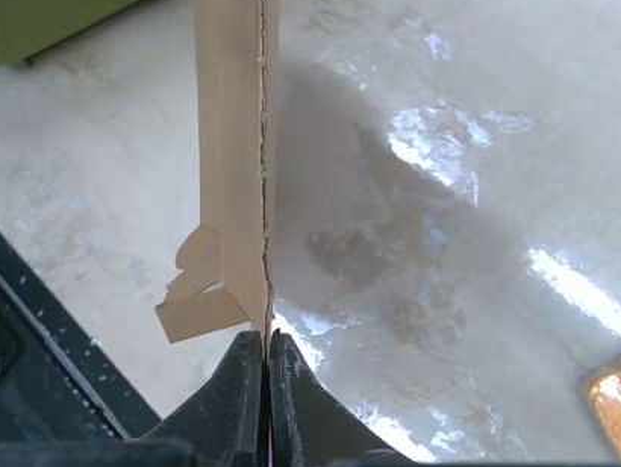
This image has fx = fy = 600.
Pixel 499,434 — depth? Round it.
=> 37 centimeters
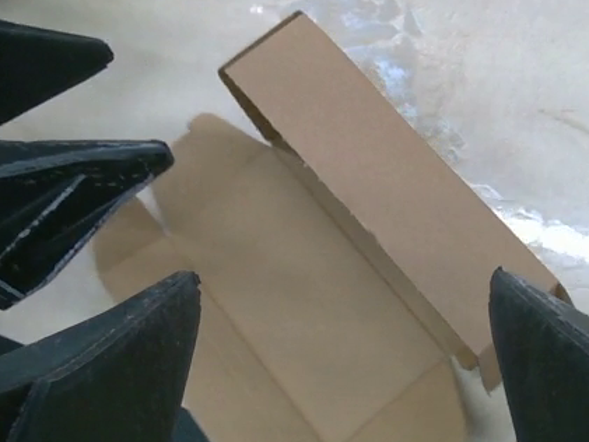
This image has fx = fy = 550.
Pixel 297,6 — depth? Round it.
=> 37 centimeters
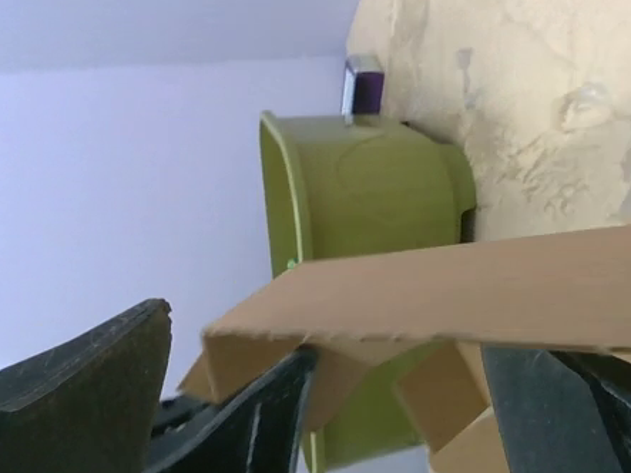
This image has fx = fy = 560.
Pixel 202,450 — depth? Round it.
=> 27 centimeters
